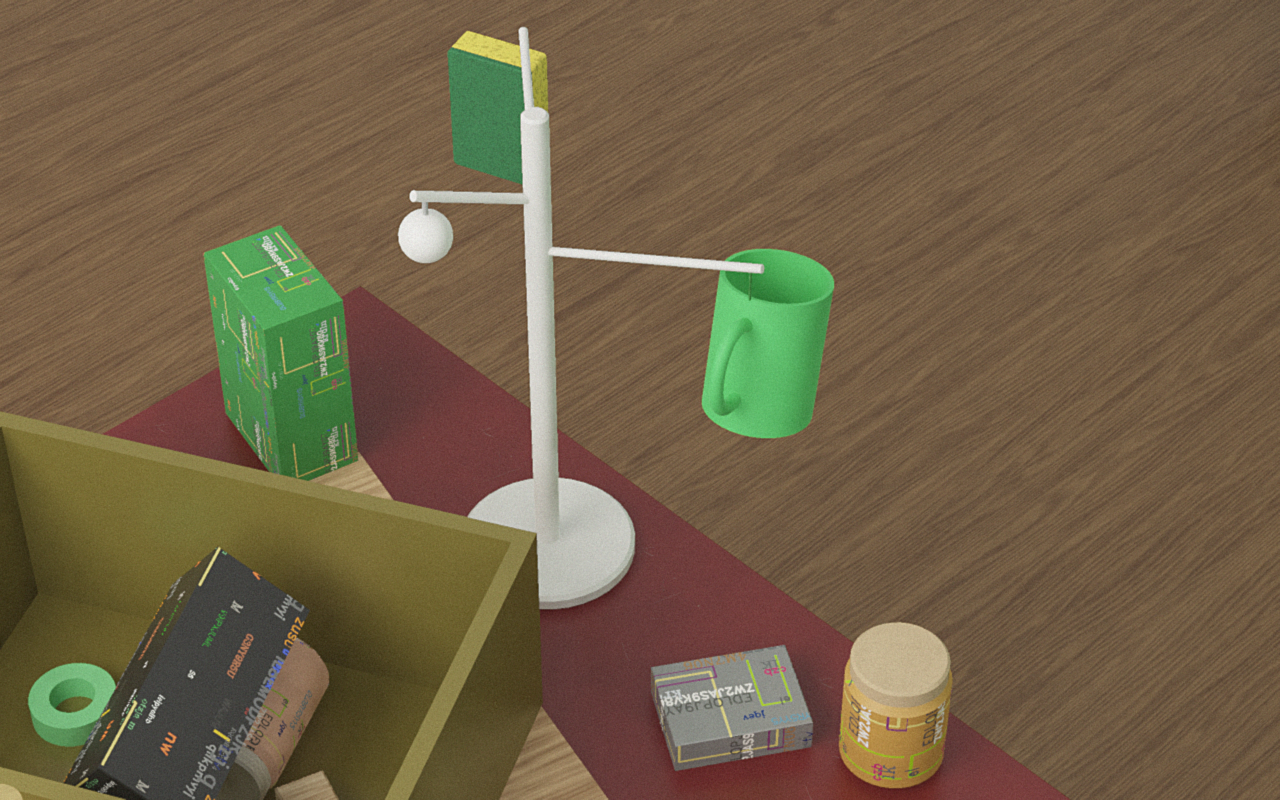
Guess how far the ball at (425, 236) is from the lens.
1.69 m.

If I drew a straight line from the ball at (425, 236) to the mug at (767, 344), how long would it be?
0.24 m.

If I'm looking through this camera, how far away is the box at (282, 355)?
1.92 m.

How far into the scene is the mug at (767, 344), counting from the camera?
1.73 m.

